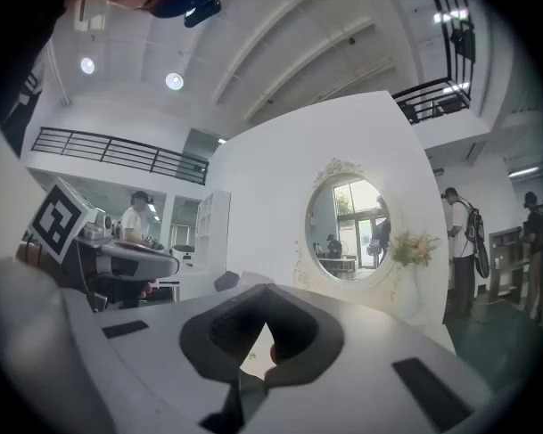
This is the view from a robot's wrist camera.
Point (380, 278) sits 0.454 meters from the camera.
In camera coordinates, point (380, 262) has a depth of 0.486 meters.
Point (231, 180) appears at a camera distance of 1.983 meters.
